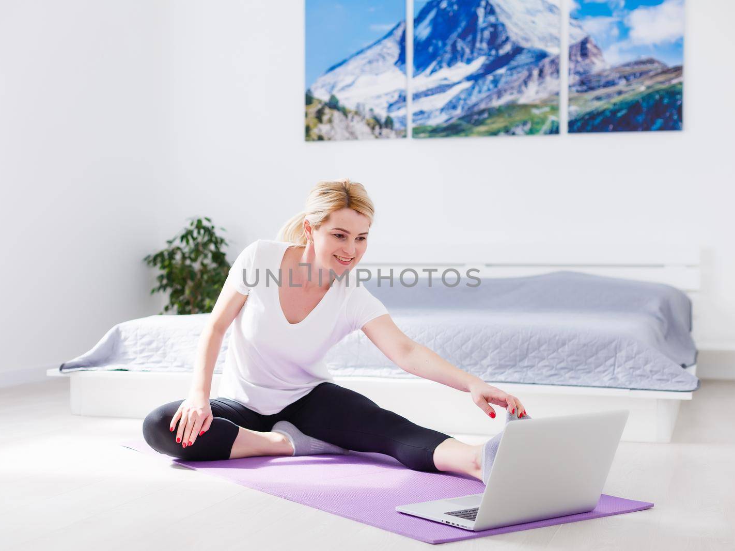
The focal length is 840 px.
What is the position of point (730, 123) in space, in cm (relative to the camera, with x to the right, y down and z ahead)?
(186, -78, 431)

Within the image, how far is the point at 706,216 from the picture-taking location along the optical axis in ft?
14.2

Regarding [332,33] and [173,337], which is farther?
[332,33]

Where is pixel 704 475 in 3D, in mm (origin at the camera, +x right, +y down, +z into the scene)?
(872, 518, 2174)

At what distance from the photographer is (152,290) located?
490 cm

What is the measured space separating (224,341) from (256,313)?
72 centimetres

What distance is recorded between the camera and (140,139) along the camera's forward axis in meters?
4.97

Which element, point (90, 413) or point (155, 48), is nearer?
point (90, 413)

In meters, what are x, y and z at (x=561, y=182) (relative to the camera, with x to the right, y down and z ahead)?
(1.05, -0.50, 4.53)

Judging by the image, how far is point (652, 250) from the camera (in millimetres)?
4334

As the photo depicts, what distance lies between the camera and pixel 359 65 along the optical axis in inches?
191

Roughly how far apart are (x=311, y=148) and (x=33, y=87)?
157cm

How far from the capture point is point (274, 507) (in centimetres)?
180

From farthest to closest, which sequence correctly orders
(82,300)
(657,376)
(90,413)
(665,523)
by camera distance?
(82,300) > (90,413) > (657,376) > (665,523)

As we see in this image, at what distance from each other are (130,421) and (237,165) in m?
2.46

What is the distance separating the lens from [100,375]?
118 inches

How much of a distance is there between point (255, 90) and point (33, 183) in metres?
1.53

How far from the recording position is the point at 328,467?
2.17 m

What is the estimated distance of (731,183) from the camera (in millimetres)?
4306

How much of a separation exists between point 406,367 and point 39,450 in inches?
44.7

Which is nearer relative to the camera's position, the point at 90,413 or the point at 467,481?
the point at 467,481

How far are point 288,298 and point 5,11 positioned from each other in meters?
2.59

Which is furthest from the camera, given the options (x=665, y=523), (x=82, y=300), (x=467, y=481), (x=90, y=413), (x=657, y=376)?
(x=82, y=300)
